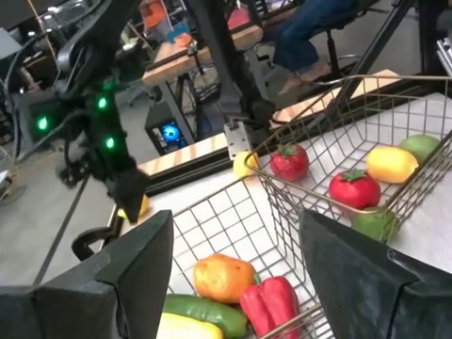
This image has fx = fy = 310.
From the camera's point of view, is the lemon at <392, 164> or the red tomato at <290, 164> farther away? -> the red tomato
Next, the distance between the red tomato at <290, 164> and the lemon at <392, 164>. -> about 0.158 m
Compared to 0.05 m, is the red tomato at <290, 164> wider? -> yes
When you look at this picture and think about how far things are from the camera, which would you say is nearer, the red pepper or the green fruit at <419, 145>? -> the red pepper
